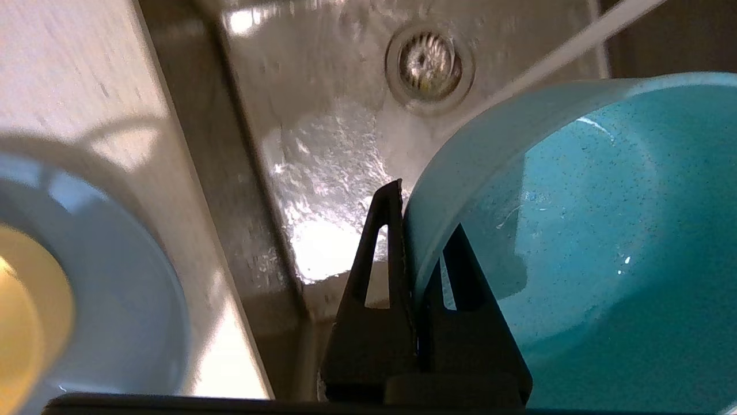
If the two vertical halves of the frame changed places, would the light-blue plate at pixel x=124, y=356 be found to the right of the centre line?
Yes.
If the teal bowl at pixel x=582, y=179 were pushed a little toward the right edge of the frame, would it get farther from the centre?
Yes.
